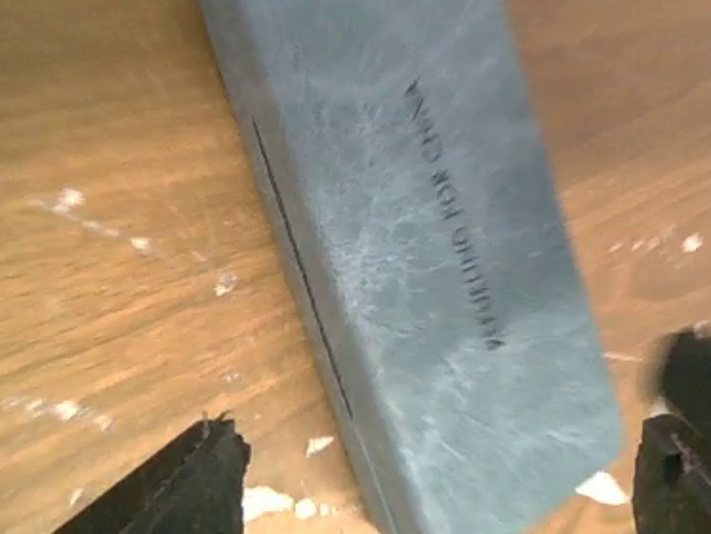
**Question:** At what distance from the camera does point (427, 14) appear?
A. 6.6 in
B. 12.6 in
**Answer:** A

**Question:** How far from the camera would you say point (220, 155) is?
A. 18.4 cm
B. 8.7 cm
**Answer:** A

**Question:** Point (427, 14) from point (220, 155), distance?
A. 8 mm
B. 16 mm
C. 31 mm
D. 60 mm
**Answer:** D

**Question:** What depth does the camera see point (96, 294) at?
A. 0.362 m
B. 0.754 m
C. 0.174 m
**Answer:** C

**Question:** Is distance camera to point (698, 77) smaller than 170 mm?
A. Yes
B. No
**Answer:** B

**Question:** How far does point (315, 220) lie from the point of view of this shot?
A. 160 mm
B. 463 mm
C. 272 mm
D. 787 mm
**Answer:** A

